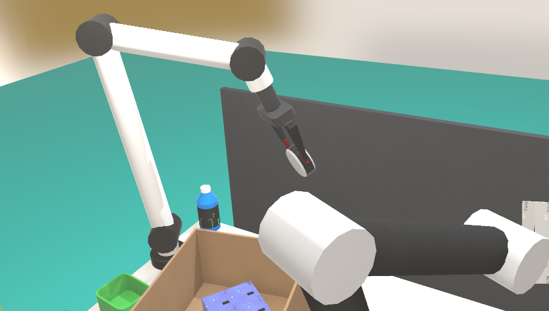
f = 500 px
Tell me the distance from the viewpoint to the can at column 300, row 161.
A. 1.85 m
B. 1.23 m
B
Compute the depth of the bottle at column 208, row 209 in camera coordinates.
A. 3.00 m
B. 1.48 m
B
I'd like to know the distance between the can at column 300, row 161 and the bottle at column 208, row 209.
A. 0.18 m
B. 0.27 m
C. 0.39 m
C
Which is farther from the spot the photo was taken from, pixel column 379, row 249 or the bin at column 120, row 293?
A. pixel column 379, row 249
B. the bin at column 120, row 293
B
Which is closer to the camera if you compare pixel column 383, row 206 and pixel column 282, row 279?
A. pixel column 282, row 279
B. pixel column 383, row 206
A
